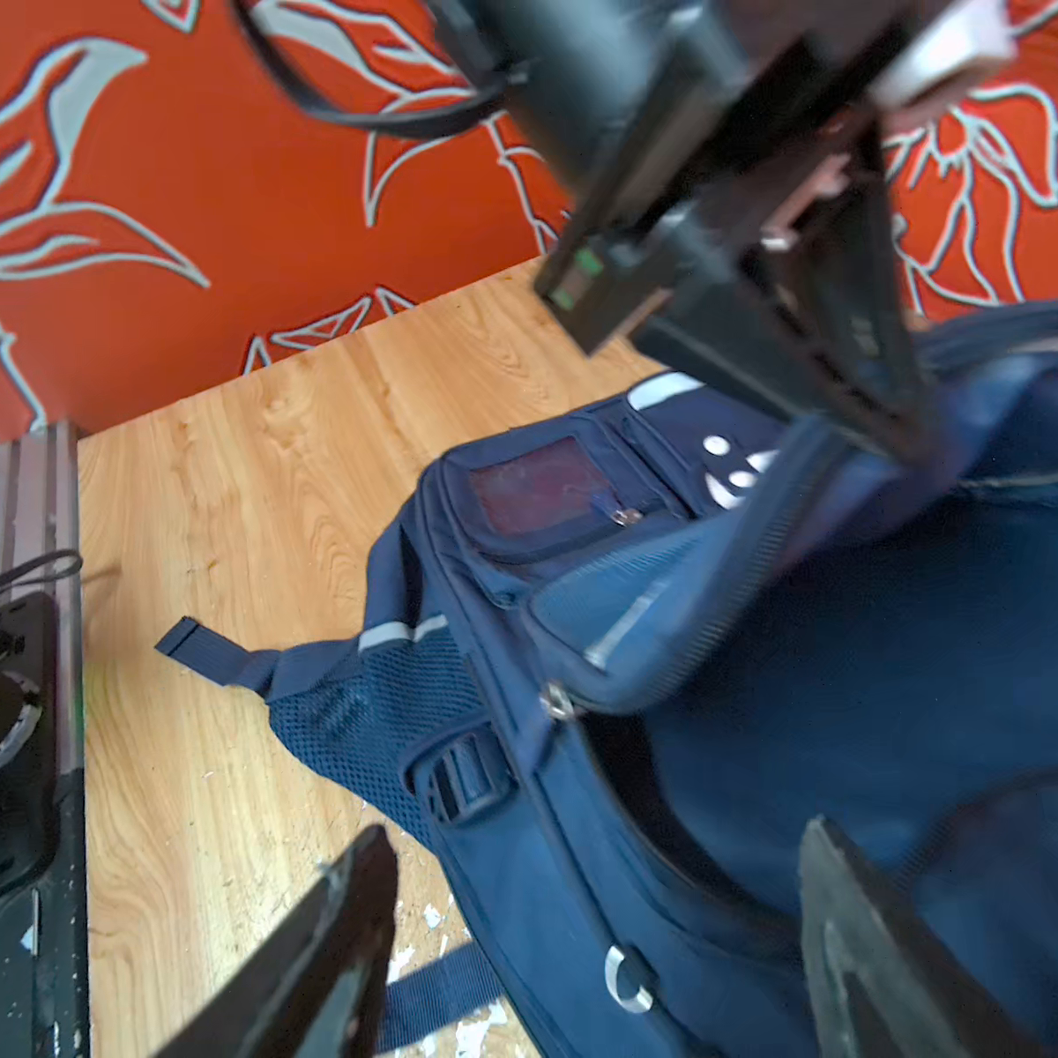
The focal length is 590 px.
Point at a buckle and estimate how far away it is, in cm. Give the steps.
Position in the image: (473, 780)
Edges: (448, 743), (485, 813)
Apparent span = sqrt((485 - 448)^2 + (813 - 743)^2) = 79 px
Physical span ≈ 3.5 cm
Distance = focal length * physical span / apparent span = 590 * 3.5 / 79 = 26.1 cm
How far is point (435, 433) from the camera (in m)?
0.511
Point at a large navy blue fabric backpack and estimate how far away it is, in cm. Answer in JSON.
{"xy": [744, 582], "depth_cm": 13.8}
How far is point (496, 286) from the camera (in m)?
0.650
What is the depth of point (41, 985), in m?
0.286
